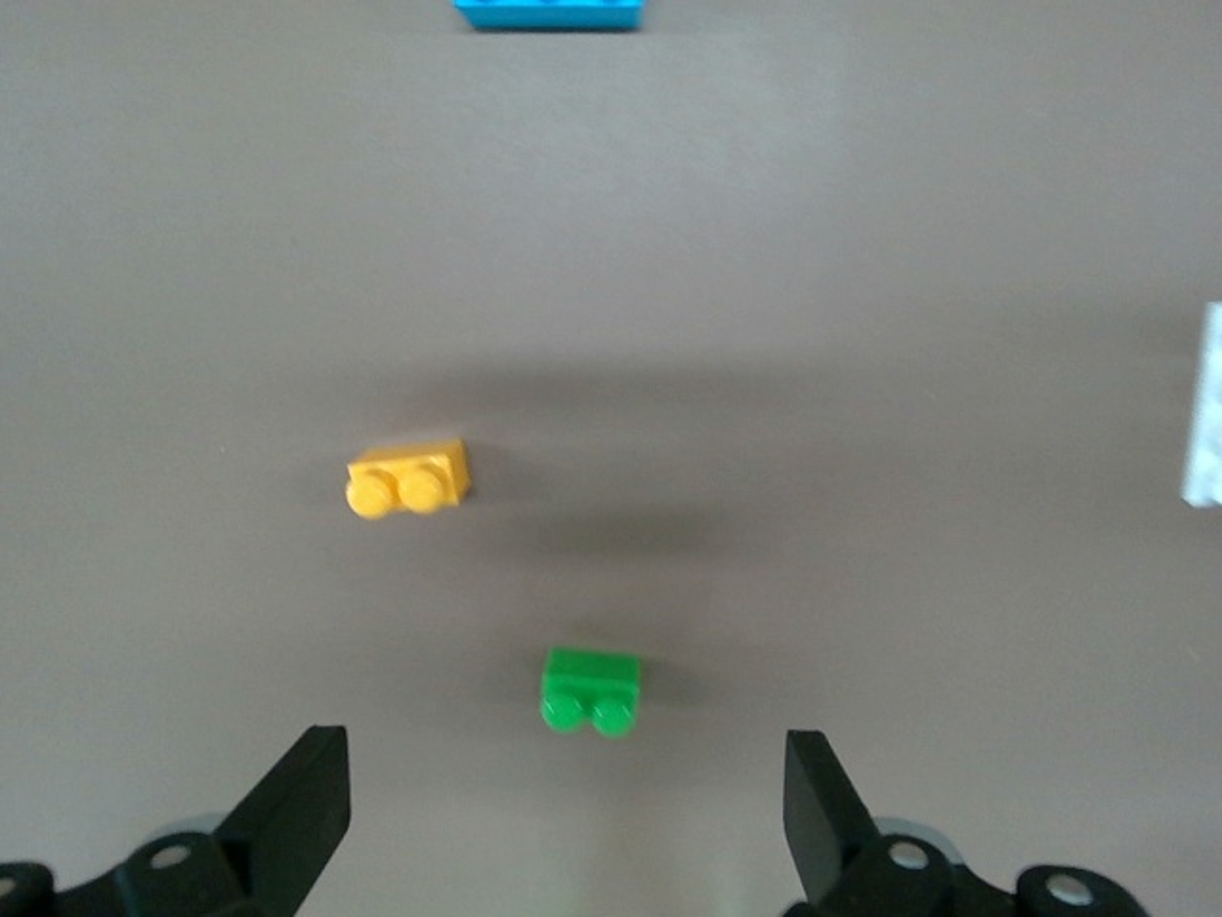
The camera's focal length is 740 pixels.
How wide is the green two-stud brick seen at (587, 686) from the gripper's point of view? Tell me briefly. The real-world width of the green two-stud brick seen at (587, 686) is close to 6.4 centimeters.
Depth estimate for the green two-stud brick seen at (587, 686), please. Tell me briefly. Measured from the camera, the green two-stud brick seen at (587, 686) is 48.6 centimeters away.
